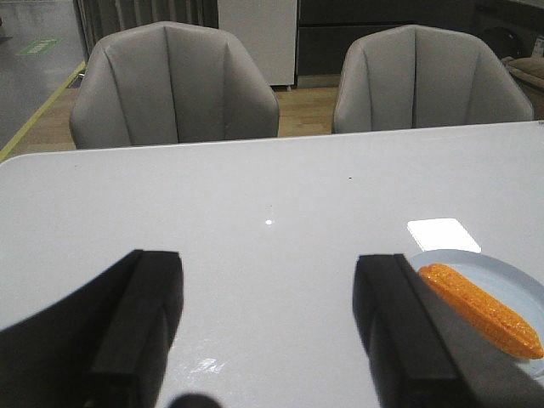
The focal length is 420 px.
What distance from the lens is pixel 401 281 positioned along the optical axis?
0.325 ft

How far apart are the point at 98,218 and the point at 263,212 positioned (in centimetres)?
24.6

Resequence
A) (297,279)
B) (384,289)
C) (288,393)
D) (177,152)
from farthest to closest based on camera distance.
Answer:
(177,152) → (297,279) → (288,393) → (384,289)

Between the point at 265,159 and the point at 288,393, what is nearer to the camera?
the point at 288,393

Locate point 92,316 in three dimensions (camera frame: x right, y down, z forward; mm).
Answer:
(-34, 25, 79)

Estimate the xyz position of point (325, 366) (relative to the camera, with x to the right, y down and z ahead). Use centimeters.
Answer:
(5.2, 18.0, 41.6)

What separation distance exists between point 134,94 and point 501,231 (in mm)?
847

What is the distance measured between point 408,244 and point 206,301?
28.4cm

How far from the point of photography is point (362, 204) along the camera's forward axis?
66.2 centimetres

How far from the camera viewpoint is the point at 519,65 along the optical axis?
165.7 centimetres

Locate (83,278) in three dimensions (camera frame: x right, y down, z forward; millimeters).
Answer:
(-234, 115, 520)

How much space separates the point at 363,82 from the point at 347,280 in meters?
0.63

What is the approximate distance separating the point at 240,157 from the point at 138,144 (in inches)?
15.61

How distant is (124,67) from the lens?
1.01 metres

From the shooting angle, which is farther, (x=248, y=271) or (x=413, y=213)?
(x=413, y=213)

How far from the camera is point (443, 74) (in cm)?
104.6

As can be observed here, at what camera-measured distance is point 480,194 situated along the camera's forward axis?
0.69 meters

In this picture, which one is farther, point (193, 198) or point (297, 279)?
point (193, 198)

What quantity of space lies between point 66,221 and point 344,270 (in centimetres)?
40.9

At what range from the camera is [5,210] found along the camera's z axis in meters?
0.64

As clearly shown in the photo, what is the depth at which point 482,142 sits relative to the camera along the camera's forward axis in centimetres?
85.7

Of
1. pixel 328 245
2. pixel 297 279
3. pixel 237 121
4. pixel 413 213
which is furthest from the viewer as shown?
pixel 237 121

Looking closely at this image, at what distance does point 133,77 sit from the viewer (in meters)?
1.03
